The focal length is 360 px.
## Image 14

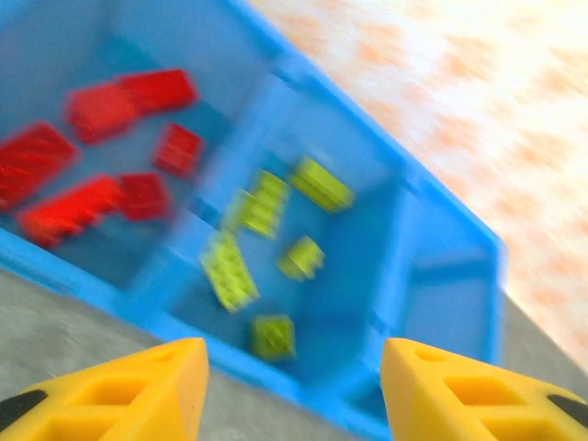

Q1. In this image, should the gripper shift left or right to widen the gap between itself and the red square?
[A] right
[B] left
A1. A

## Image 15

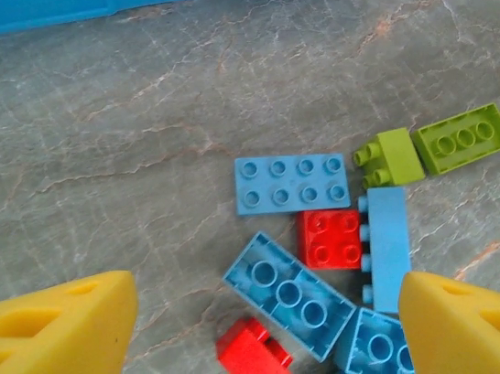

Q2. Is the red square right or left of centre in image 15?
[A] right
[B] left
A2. A

